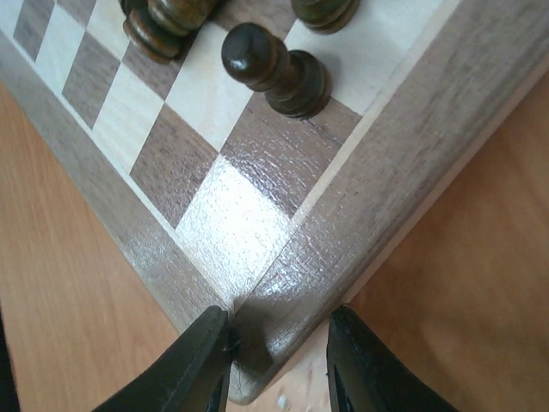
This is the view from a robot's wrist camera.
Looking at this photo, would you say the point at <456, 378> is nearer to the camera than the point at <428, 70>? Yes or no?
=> no
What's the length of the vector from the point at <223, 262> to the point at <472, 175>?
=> approx. 2.7 in
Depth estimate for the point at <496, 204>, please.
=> approx. 3.3 in
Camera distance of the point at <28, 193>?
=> approx. 8.3 in
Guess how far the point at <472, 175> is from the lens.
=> approx. 3.4 in
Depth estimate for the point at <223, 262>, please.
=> approx. 3.5 in
